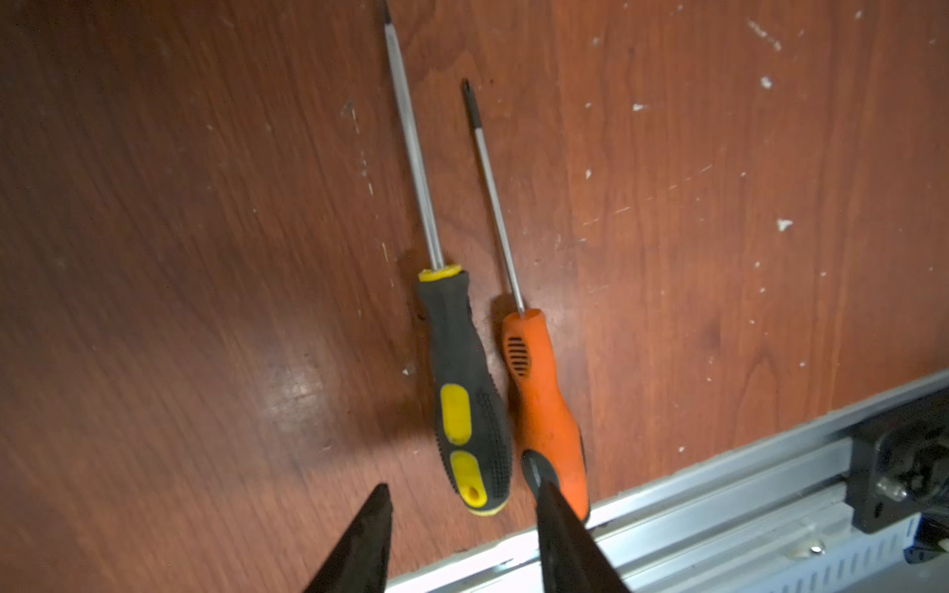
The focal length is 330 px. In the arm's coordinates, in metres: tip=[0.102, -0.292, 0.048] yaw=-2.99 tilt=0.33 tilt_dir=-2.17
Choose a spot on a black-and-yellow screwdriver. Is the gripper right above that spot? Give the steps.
Black-and-yellow screwdriver: pixel (472, 429)
Where the gripper would land: (451, 453)
Gap right in the image ~ 0.007 m
Gap up in the image ~ 0.008 m
Image right, in the arm's axes = (cos(yaw), sin(yaw)) = (cos(-2.99), sin(-2.99)) = (-0.989, -0.151)
Image up, in the arm's axes = (-sin(yaw), cos(yaw)) = (0.151, -0.989)
Move = gap right * image right + gap up * image up = 0.007 * (-0.989, -0.151) + 0.008 * (0.151, -0.989) = (-0.006, -0.009) m
Target = tip + move = (0.102, -0.292) + (-0.006, -0.009) = (0.096, -0.301) m
Distance to move = sqrt((-0.006)**2 + (-0.009)**2) = 0.011 m
Lined up (within 0.02 m)? 0.011 < 0.02, so yes
